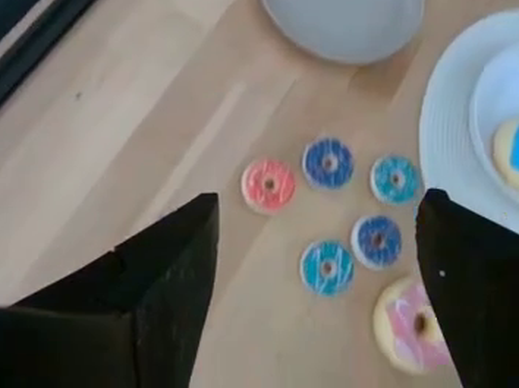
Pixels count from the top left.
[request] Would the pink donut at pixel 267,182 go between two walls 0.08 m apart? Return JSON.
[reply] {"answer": true}
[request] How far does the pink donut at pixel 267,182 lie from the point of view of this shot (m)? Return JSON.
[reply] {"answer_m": 0.425}
